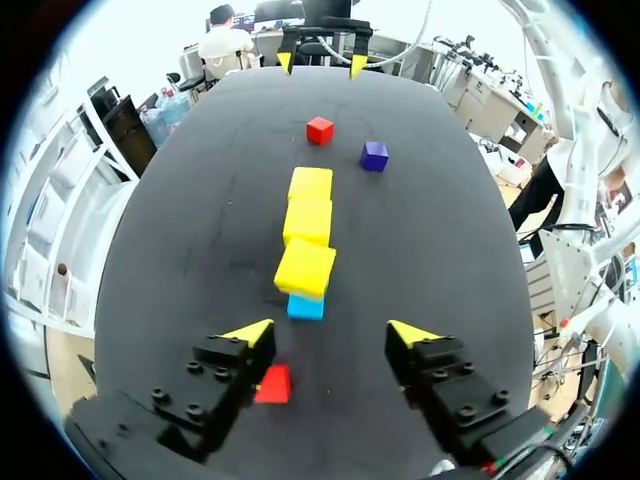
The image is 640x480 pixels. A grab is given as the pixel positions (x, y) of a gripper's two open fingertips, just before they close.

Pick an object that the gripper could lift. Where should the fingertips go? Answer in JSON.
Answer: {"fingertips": [[276, 236], [342, 241]]}

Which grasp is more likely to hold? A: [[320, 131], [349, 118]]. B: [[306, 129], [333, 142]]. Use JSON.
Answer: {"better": "B", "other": "finger_hits_object"}

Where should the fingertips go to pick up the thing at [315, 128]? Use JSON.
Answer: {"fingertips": [[302, 144], [334, 127]]}

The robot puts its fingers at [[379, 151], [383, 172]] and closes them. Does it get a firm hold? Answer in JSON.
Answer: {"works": true}

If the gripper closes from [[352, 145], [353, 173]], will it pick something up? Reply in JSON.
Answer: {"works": false, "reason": "misses"}

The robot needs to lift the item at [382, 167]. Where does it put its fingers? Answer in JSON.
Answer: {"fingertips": [[354, 159], [389, 162]]}

